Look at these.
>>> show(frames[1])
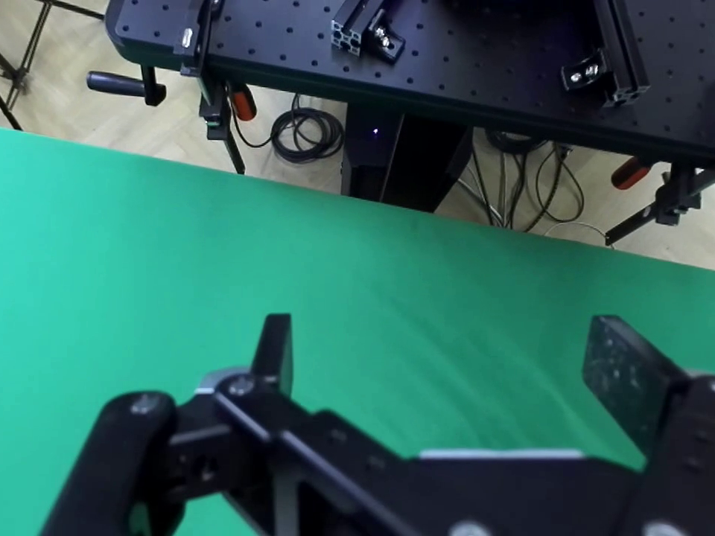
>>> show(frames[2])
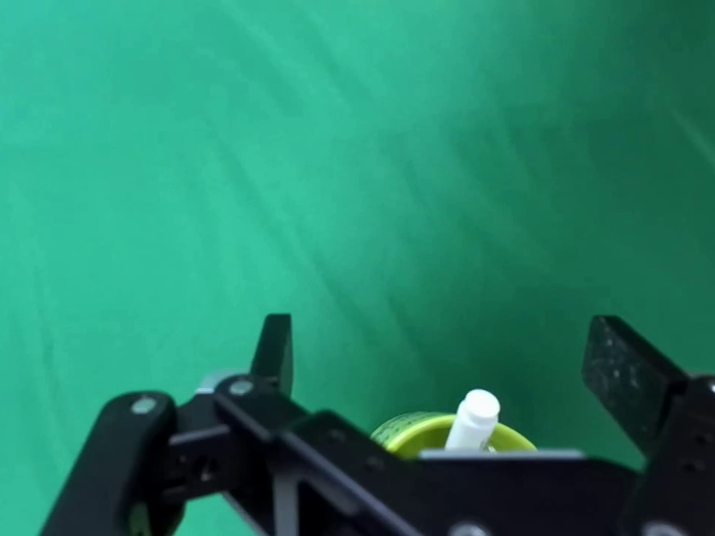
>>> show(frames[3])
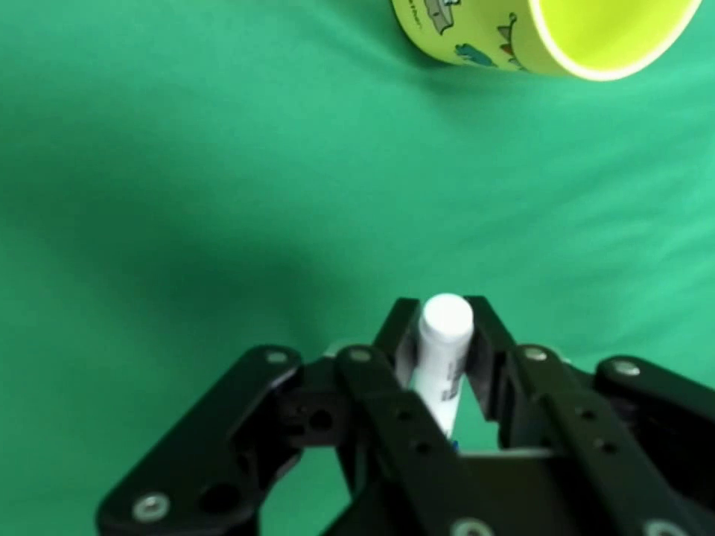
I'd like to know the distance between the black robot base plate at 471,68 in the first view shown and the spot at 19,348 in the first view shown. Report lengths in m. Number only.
0.542
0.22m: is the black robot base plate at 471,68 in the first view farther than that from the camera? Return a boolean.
True
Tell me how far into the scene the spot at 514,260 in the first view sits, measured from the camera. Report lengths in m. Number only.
0.620
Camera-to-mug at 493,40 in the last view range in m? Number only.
0.206
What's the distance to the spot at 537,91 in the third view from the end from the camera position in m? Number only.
0.514
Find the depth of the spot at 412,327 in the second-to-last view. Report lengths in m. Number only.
0.326
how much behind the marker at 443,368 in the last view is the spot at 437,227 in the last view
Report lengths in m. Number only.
0.149
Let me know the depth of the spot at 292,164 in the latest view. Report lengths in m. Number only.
0.261
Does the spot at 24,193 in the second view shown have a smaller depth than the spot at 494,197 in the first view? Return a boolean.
True
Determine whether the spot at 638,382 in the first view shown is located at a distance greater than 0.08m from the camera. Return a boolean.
True
